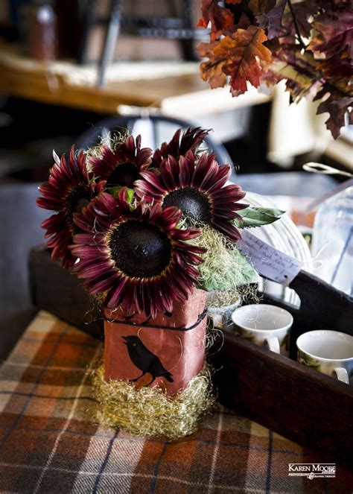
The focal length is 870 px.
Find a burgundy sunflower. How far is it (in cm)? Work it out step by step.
Pixel: (135, 255)
Edge pixels: (75, 216), (191, 290)
Size in the image = sqrt((191 - 75)^2 + (290 - 216)^2) = 138 px
Physical size: about 15.0 cm
Depth = focal length * physical size / size in the image = 870 * 15.0 / 138 = 94.6 cm
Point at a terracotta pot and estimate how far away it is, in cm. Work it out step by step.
Pixel: (157, 346)
Edge pixels: (104, 361), (205, 331)
Size in the image = sqrt((205 - 104)^2 + (361 - 331)^2) = 105 px
Physical size: about 12.6 cm
Depth = focal length * physical size / size in the image = 870 * 12.6 / 105 = 104.4 cm
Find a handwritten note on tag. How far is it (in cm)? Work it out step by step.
Pixel: (269, 259)
Edge pixels: (240, 240), (294, 277)
Size in the image = sqrt((294 - 240)^2 + (277 - 240)^2) = 65 px
Physical size: about 8.2 cm
Depth = focal length * physical size / size in the image = 870 * 8.2 / 65 = 109.8 cm
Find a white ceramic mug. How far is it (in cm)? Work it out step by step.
Pixel: (264, 325)
Edge pixels: (233, 312), (288, 337)
Size in the image = sqrt((288 - 233)^2 + (337 - 312)^2) = 60 px
Physical size: about 7.9 cm
Depth = focal length * physical size / size in the image = 870 * 7.9 / 60 = 114.5 cm
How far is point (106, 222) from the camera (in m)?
0.944
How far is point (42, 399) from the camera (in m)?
1.162
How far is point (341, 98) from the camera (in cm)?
106.7
